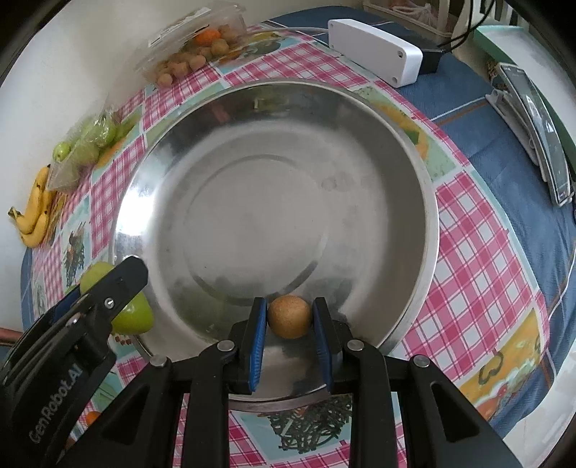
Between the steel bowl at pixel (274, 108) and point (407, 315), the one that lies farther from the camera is the steel bowl at pixel (274, 108).
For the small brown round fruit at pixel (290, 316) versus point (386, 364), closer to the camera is point (386, 364).
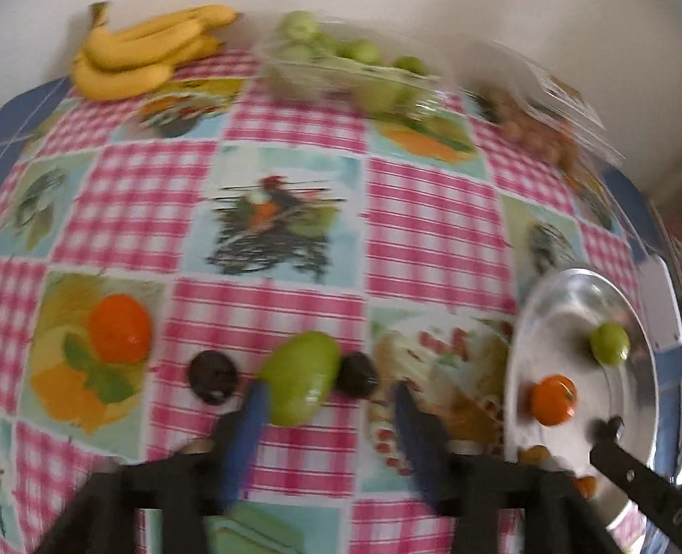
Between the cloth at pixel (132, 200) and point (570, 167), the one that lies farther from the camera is point (570, 167).
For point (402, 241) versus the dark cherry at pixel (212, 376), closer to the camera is the dark cherry at pixel (212, 376).
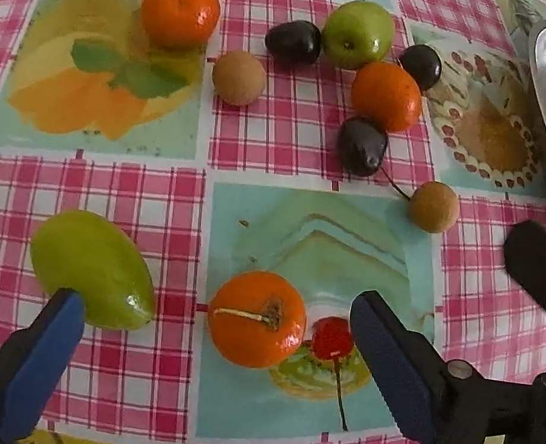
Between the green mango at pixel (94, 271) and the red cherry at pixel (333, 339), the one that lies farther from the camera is the red cherry.
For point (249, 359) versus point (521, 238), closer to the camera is point (249, 359).
